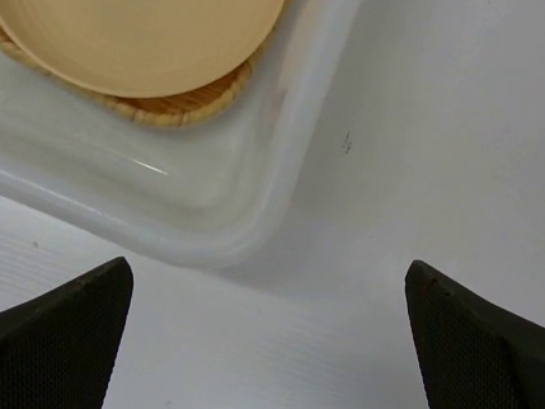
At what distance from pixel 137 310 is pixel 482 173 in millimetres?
277

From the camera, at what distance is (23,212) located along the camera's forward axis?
13.57 inches

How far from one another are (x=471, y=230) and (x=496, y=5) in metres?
0.18

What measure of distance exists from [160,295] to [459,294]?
271mm

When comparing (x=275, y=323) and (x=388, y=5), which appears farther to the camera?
(x=388, y=5)

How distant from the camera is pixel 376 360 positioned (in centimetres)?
36.2

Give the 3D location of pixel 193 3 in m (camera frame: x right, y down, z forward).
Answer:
(-0.052, -0.134, 0.334)

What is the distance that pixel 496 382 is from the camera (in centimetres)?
8.4

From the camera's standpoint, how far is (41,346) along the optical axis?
96 mm

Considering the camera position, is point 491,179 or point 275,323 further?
point 491,179

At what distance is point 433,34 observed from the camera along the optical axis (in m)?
0.39

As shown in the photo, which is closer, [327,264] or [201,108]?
[201,108]

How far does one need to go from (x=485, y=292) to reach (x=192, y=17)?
293mm

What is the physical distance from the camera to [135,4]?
0.33 metres

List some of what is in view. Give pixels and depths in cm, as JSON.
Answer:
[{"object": "woven tan plate", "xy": [174, 111], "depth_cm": 33.5}]

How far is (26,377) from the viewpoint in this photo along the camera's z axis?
91 mm

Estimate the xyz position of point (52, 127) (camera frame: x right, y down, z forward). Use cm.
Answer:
(-15.3, -5.3, 35.0)

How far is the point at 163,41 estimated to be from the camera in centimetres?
32.9
